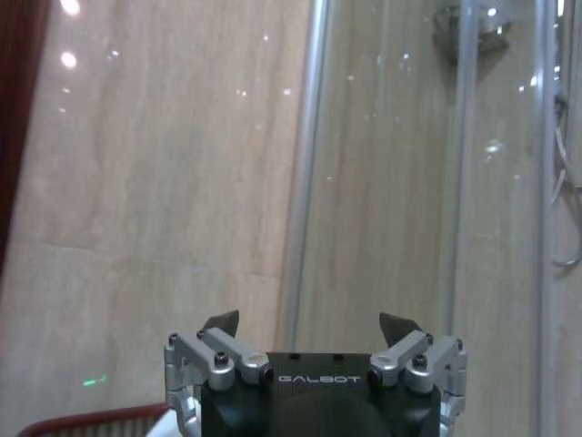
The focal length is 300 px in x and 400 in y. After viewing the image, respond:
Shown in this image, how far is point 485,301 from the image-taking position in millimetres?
1126

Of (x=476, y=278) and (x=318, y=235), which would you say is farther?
(x=476, y=278)

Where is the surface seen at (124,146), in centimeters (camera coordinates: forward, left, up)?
(52.5, 30.4, 10.0)

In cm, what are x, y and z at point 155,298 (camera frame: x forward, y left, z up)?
(55.8, 26.3, -10.8)

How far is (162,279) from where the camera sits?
56.5 cm

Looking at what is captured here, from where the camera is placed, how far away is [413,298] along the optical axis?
1.115 metres

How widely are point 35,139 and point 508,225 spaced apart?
1.374m

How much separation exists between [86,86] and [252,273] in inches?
16.18

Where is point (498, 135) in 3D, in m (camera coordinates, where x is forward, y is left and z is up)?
(1.185, -0.818, 0.260)

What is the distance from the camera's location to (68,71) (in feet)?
1.556

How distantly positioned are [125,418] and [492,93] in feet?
4.844

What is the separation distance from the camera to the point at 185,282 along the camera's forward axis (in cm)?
59.3

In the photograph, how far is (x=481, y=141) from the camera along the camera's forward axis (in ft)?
4.026

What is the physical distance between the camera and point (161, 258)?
1.850 feet

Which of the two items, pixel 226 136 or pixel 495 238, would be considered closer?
pixel 226 136

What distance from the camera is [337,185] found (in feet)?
2.420

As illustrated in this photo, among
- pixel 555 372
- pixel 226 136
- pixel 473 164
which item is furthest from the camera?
pixel 473 164

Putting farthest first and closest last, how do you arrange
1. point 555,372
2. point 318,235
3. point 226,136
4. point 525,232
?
point 525,232 → point 555,372 → point 318,235 → point 226,136

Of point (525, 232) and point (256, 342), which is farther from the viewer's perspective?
point (525, 232)

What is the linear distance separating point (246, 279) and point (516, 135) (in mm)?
1125

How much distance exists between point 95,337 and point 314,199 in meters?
0.487

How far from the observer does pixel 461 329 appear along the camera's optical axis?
116.2 centimetres

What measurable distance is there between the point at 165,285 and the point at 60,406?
205 millimetres
